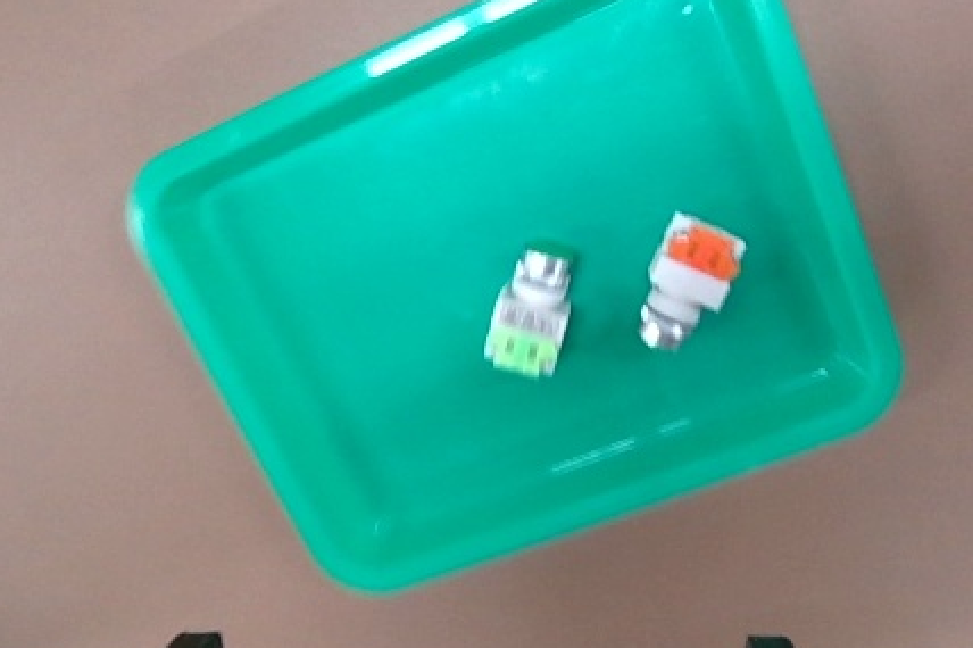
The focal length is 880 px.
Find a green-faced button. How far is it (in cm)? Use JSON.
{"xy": [528, 321], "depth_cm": 43.7}
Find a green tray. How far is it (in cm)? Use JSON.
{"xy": [355, 339], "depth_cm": 47.7}
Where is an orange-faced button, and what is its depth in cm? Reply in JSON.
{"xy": [694, 273], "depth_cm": 41.9}
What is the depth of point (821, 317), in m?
0.453
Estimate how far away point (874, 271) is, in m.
0.419
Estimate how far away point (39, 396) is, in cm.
50.1
